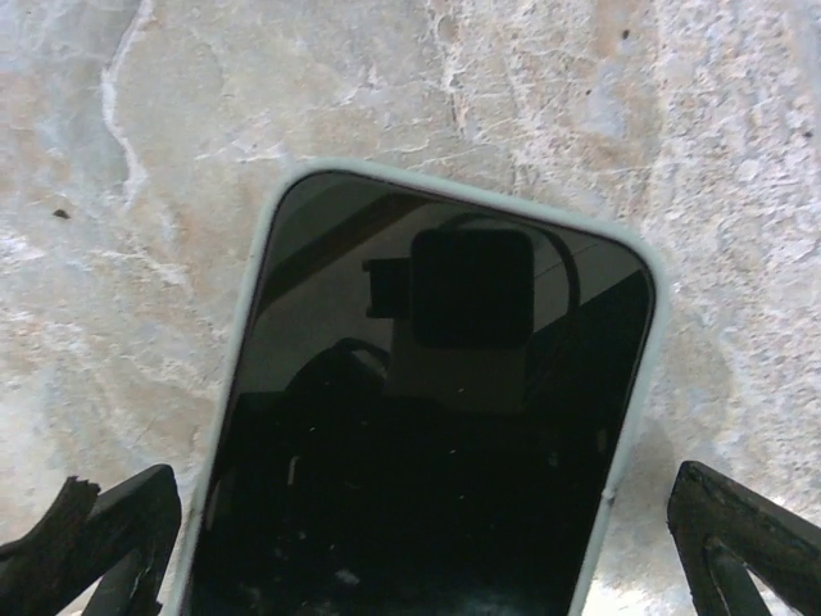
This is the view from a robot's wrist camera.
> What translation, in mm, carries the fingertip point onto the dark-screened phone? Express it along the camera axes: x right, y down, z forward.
(0, -10, 3)
